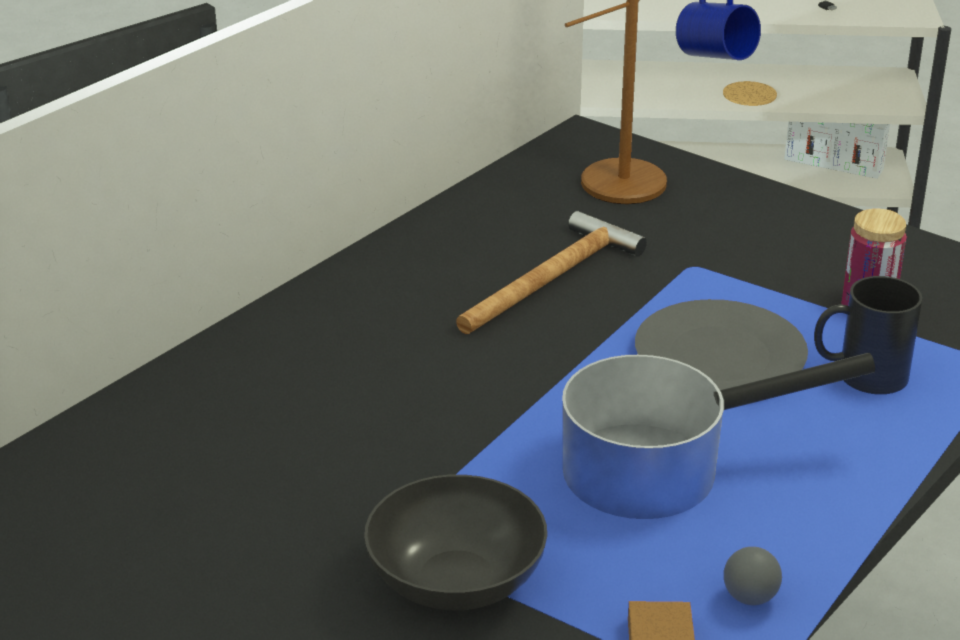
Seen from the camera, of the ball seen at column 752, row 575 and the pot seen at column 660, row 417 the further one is the pot.
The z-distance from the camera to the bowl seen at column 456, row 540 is 1.70 meters.
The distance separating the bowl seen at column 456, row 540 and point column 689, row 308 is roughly 0.52 meters.
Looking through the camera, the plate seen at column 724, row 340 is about 2.02 meters away.
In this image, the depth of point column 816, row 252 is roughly 2.21 meters.
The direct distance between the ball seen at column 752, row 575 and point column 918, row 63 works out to 1.65 meters.
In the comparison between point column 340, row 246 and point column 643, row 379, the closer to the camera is point column 643, row 379.
